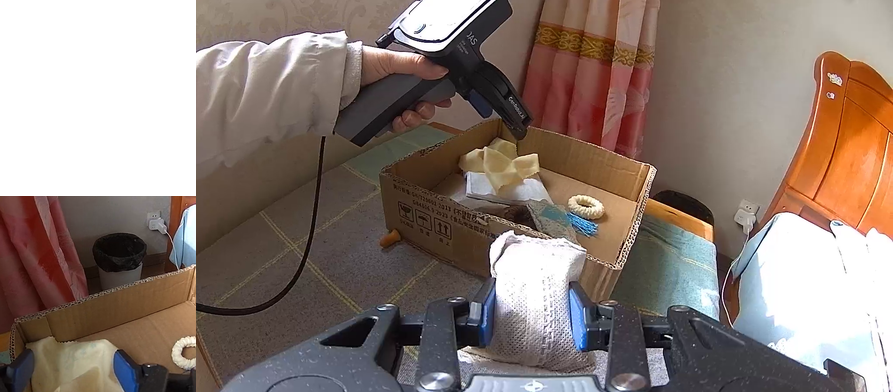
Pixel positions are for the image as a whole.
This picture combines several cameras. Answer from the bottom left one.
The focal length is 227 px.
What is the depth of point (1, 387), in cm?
7.8
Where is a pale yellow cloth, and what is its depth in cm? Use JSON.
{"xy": [81, 379], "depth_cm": 20.3}
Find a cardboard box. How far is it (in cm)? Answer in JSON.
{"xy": [191, 291], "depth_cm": 29.4}
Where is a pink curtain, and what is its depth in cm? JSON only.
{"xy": [2, 217], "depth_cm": 57.0}
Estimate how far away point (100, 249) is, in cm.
106.3
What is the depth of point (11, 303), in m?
0.702
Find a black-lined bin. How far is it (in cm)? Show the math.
Pixel: (119, 260)
Endpoints: (97, 265), (146, 252)
Apparent size = sqrt((146 - 97)**2 + (265 - 252)**2) = 51 px
True size ~ 23.2 cm
Depth = focal length * true size / apparent size = 227 * 23.2 / 51 = 103.3 cm
